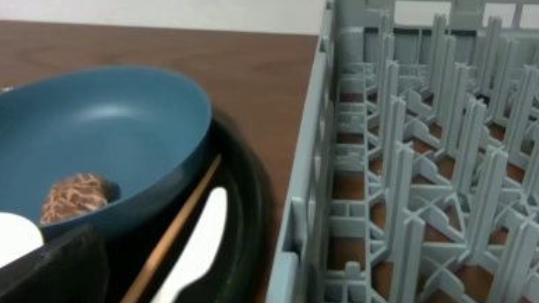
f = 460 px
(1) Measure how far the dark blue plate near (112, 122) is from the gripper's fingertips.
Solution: Looks like 376 millimeters.
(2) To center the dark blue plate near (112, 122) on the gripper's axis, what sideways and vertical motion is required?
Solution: The gripper should go 206 millimeters left and 120 millimeters down.
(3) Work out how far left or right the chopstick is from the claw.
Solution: Probably 121 millimeters left.
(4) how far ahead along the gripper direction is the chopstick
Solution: Roughly 120 millimeters.
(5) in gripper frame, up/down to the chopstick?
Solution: 146 millimeters down in the tool frame.
